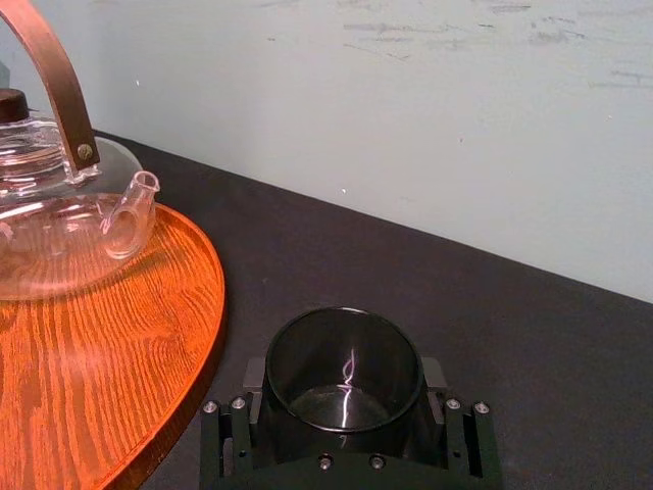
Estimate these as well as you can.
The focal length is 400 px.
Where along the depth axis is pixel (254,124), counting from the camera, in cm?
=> 42.4
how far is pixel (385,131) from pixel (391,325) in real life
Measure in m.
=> 0.222
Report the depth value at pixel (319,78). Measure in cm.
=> 36.4
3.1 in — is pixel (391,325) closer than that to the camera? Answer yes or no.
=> No.
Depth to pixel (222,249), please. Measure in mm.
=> 339
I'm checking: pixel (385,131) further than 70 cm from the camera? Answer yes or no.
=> No.
